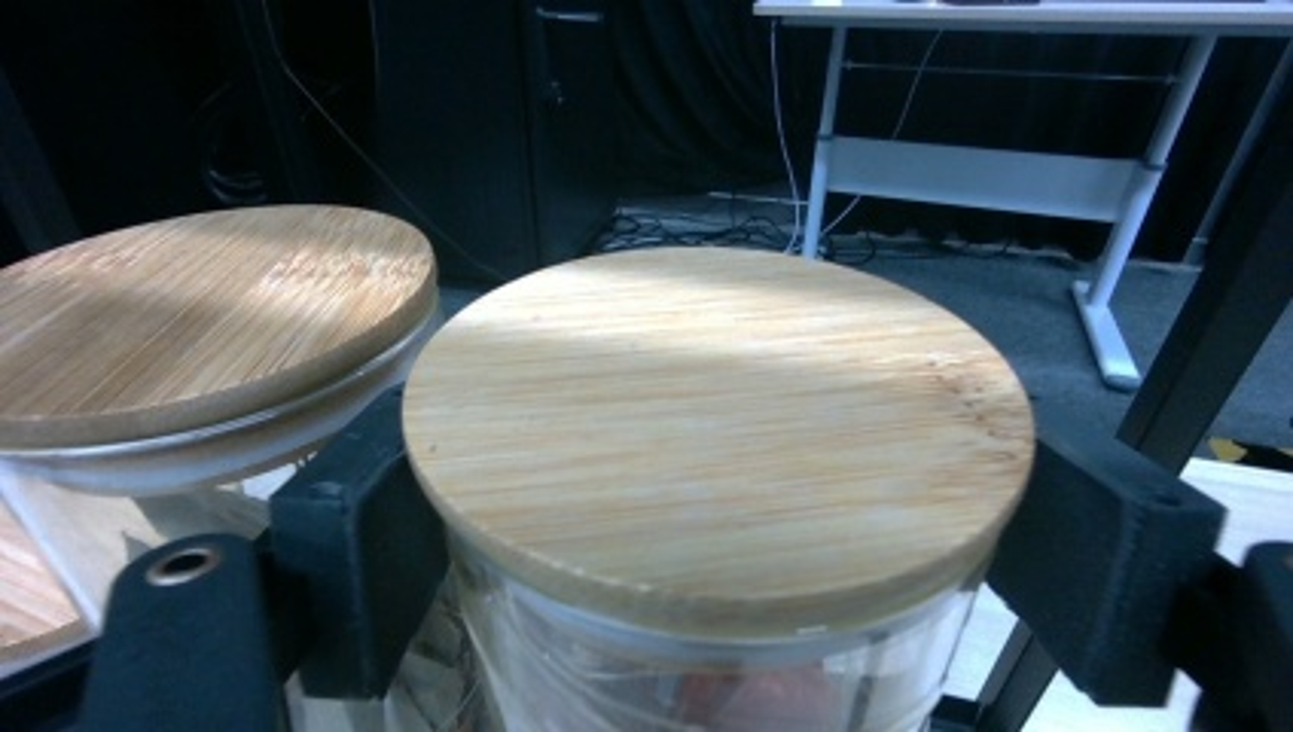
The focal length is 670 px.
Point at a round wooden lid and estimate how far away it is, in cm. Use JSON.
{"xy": [721, 431], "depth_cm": 6.7}
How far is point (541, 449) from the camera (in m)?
0.065
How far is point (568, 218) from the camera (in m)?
1.777
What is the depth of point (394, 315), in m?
0.092
